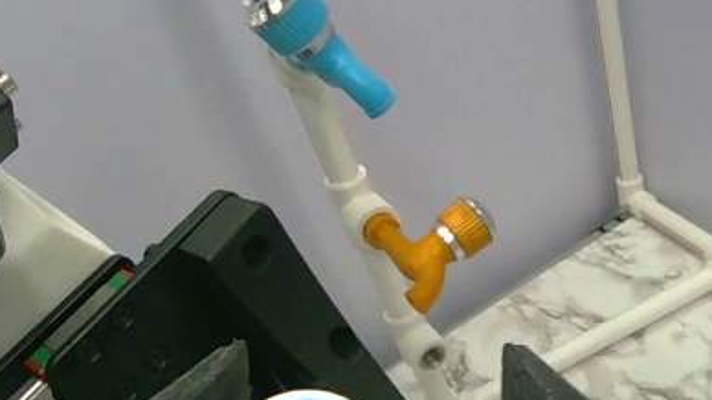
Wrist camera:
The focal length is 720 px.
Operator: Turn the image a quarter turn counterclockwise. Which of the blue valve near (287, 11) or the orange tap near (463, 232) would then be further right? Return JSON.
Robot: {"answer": "the orange tap"}
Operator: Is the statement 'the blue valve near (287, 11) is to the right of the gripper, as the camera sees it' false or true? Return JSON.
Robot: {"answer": "false"}
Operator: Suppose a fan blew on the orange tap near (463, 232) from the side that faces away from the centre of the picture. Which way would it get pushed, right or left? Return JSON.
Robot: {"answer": "left"}
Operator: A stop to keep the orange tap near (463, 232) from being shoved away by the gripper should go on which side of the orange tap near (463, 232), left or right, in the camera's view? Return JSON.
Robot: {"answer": "right"}
